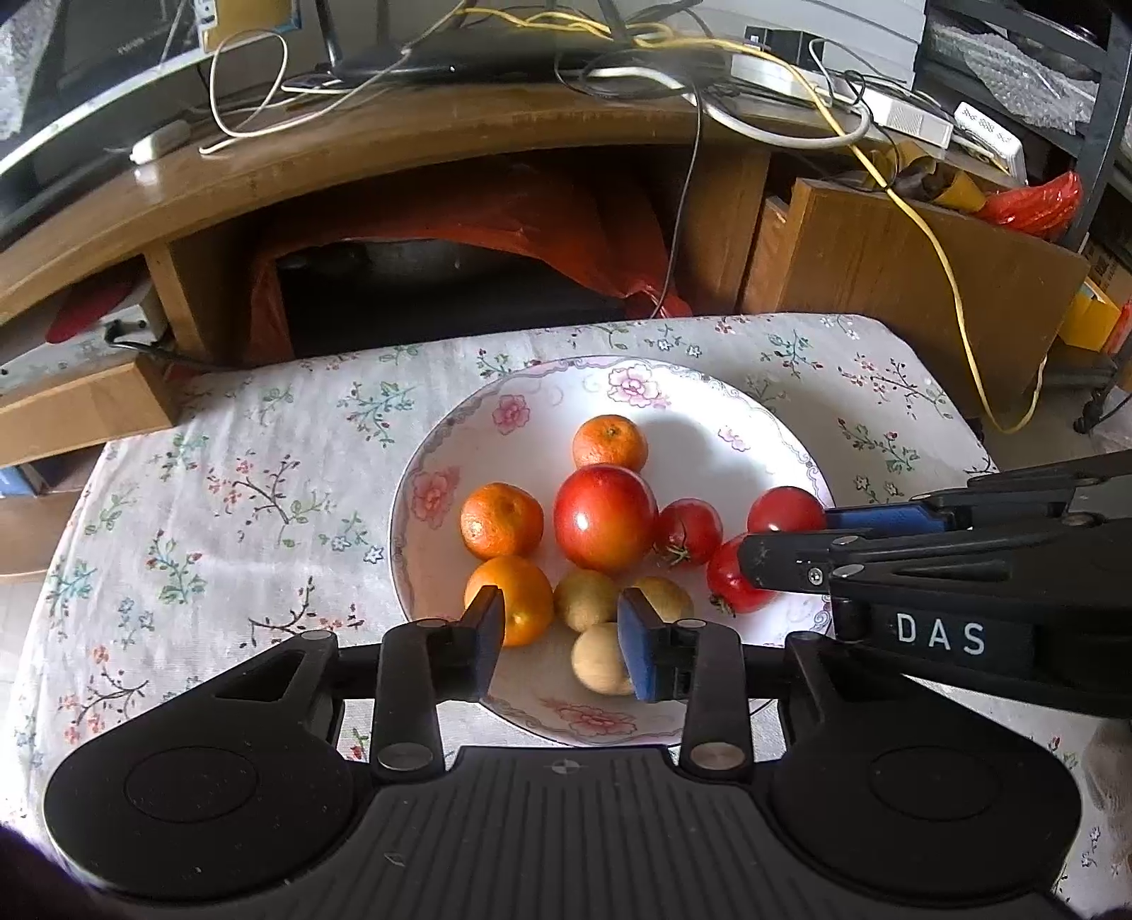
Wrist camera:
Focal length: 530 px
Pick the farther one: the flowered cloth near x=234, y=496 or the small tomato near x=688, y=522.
The flowered cloth.
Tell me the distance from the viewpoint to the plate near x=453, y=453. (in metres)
About 0.231 m.
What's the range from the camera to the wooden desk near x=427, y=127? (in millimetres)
About 225 mm.
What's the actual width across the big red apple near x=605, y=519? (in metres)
About 0.039 m.
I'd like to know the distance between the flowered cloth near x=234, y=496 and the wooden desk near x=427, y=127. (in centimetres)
About 21.9 cm.
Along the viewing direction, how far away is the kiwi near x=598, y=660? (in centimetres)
About 16.9 cm.
